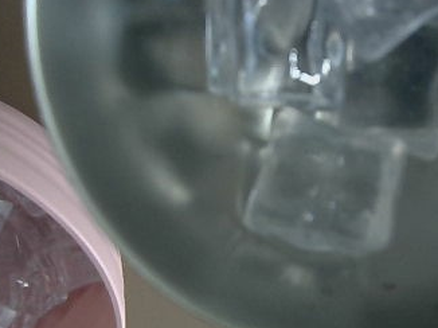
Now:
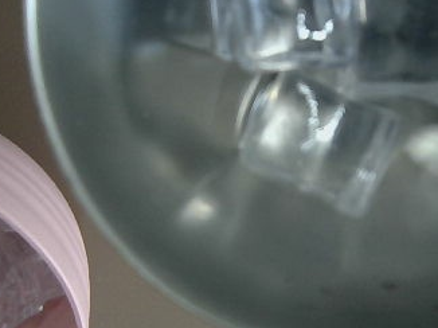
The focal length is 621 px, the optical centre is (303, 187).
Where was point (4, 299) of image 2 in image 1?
[27, 288]
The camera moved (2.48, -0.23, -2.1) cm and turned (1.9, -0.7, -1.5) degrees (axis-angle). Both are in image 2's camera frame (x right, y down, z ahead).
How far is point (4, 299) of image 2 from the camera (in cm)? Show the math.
Same point in image 1: (27, 288)
Lens distortion: small
Without the rotation = (27, 288) rotated by (-1.9, 0.7, 1.5) degrees = (32, 301)
Parallax in x = 32 − 4 = 28 px
Pixels from centre = 32 − 303 = -271 px
Depth = (focal length × move right − pixels from centre × move ahead) / parallax = (621 × 2.48 − (-271) × (-2.1)) / 28 = (1540.08 − 569.1) / 28 = 970.98 / 28 = 34.7 cm
